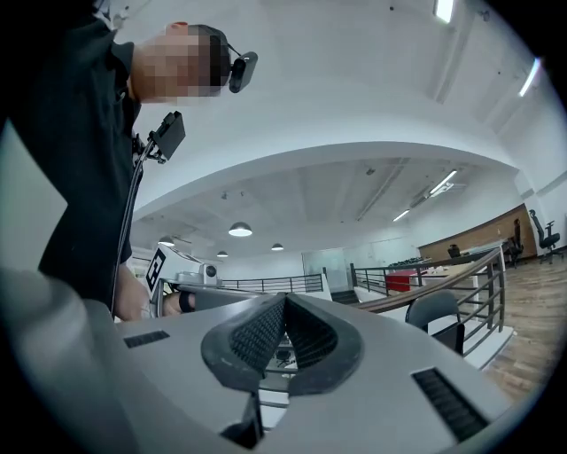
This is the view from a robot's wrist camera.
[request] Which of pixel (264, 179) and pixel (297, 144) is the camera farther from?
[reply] pixel (264, 179)
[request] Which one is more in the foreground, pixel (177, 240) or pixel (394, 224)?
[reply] pixel (177, 240)
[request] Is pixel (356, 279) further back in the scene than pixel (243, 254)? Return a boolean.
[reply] false
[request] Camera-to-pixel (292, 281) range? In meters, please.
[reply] 6.38
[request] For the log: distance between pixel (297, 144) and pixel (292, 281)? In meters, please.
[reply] 6.36
